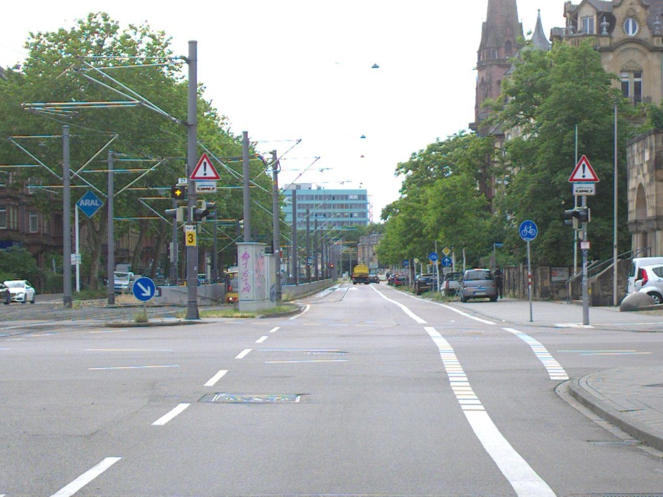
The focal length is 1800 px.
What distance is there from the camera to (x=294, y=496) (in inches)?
467

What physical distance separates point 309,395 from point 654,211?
55229 mm

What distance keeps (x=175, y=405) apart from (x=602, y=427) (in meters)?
4.85

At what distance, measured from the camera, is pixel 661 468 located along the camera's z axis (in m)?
13.9

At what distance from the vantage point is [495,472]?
44.2 ft

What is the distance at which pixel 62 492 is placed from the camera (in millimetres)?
12049

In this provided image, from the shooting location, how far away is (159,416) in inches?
718

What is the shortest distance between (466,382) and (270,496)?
486 inches

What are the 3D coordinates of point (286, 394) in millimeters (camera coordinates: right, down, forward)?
(-544, 1767, 21811)

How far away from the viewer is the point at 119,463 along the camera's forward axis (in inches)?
545

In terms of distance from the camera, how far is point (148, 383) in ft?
77.0

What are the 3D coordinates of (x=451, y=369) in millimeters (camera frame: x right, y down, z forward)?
(1756, 1755, 26213)

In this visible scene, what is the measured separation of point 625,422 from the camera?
18627mm

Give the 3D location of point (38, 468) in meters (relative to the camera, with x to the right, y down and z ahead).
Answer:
(-2.21, 1.65, 13.61)

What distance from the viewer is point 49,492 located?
12025 millimetres
